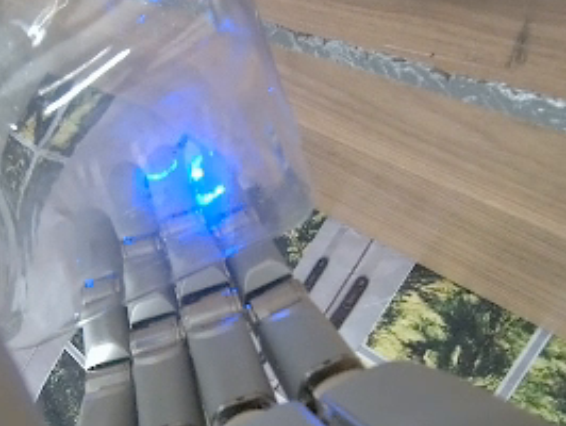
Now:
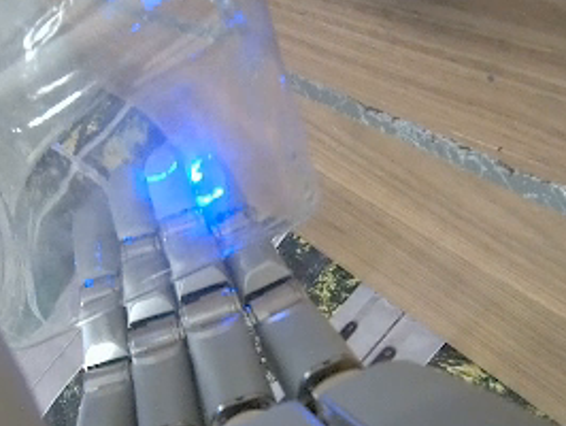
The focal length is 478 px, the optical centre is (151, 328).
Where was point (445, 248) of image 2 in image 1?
[399, 167]
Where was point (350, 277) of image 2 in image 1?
[315, 214]
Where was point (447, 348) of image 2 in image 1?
[418, 268]
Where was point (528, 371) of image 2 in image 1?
[498, 278]
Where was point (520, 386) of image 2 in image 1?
[492, 294]
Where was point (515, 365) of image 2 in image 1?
[485, 274]
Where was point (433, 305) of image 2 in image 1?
[397, 228]
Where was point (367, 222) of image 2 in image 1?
[320, 154]
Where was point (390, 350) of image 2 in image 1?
[363, 279]
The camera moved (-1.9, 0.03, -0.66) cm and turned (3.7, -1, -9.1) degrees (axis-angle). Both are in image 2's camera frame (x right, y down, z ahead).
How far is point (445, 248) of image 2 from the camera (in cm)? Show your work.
Same point in image 1: (399, 167)
Lens distortion: small, but non-square pixels can throw off triangulation
Depth: about 32.9 cm
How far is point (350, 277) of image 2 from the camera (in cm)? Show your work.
Same point in image 1: (315, 214)
Lens distortion: small, but non-square pixels can throw off triangulation
Depth: about 52.5 cm
